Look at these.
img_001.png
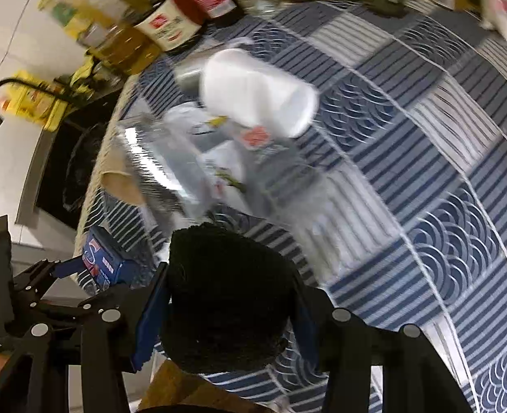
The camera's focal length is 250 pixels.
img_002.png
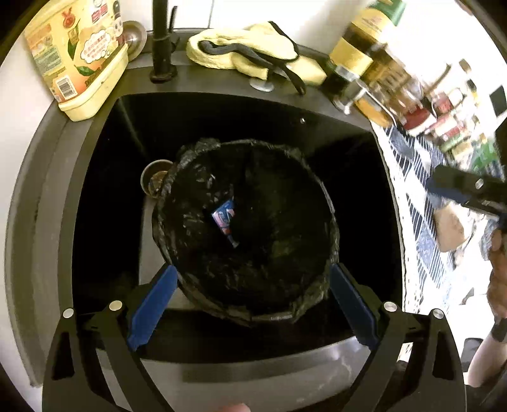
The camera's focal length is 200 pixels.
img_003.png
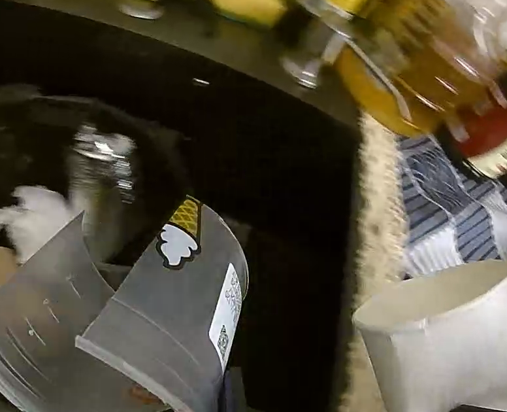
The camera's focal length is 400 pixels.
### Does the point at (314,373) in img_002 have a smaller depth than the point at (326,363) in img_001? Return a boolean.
false

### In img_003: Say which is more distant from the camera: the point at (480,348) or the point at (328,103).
the point at (328,103)

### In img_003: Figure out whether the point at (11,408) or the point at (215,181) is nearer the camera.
the point at (11,408)

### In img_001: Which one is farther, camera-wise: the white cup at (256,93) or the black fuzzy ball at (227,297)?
the white cup

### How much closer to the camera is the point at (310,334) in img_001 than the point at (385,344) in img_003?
5.4 cm

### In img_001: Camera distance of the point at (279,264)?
11.3 cm

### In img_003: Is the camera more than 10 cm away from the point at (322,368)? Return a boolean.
true

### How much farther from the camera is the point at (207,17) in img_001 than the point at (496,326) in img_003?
18.6 cm

